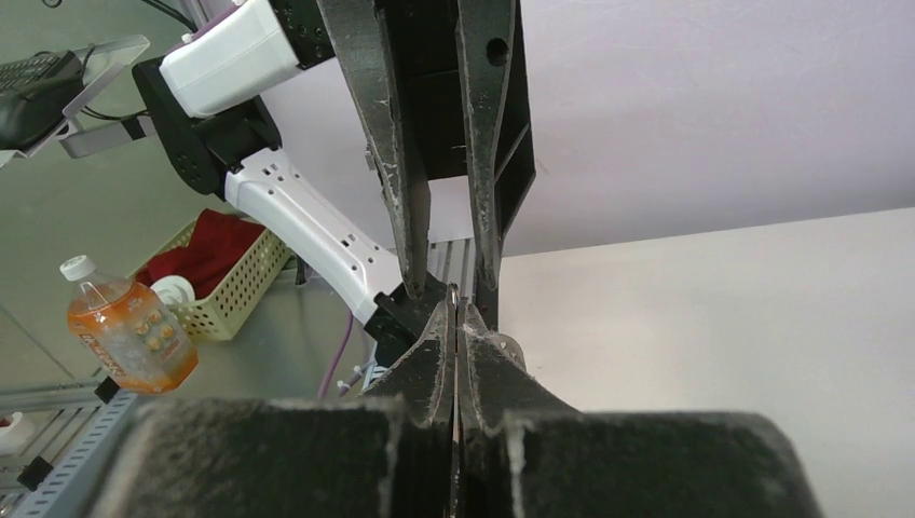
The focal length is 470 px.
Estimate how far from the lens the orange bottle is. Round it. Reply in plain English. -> The camera is 55 cm from the orange bottle.
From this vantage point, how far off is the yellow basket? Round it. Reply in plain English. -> 66 cm from the camera.
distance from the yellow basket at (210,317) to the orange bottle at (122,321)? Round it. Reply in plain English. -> Straight line: 12 cm.
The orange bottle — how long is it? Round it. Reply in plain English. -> Roughly 20 cm.
